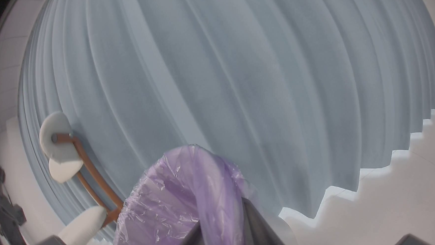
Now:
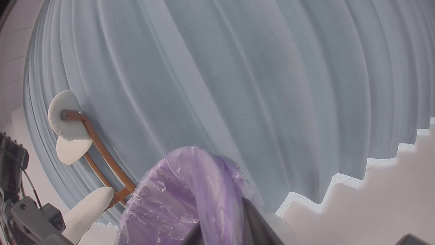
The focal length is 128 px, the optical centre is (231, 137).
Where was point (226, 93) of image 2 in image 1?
[212, 116]
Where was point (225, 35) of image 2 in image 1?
[210, 56]
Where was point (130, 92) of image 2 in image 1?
[117, 116]
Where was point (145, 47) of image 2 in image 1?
[131, 69]
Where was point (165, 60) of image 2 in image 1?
[152, 82]
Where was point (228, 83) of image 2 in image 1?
[214, 107]
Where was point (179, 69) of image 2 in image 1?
[165, 93]
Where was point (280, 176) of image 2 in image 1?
[272, 193]
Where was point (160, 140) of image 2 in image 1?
[149, 164]
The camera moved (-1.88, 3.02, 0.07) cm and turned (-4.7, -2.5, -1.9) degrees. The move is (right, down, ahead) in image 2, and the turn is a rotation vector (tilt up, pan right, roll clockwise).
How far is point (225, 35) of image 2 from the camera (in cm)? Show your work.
In image 1: (210, 56)
Lens distortion: too large to triangulate
Estimated depth: about 26.6 cm
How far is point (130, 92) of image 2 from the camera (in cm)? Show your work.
In image 1: (117, 116)
Lens distortion: too large to triangulate
Estimated depth: about 26.4 cm
